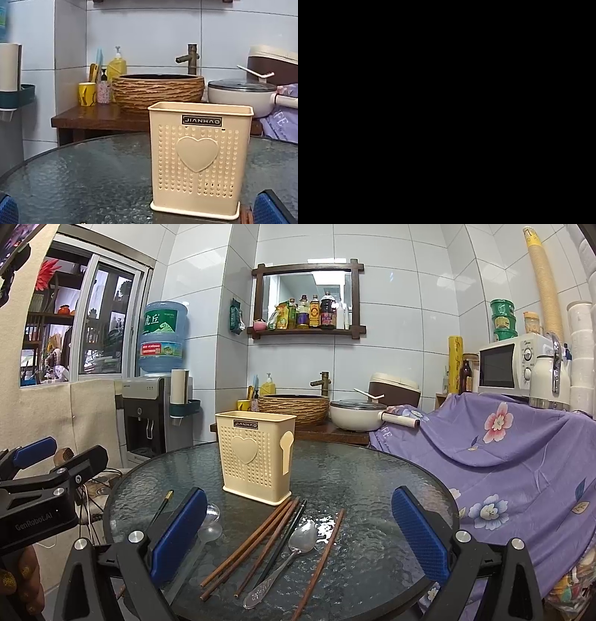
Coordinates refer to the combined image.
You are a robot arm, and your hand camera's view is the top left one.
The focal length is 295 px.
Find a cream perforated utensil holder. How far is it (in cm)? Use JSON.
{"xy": [200, 161], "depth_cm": 38.3}
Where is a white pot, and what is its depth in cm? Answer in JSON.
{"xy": [239, 97], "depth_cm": 100.1}
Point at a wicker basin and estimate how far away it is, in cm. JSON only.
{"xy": [159, 90], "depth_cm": 105.7}
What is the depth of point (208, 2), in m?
1.384
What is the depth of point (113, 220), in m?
0.395
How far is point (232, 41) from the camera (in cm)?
139.9
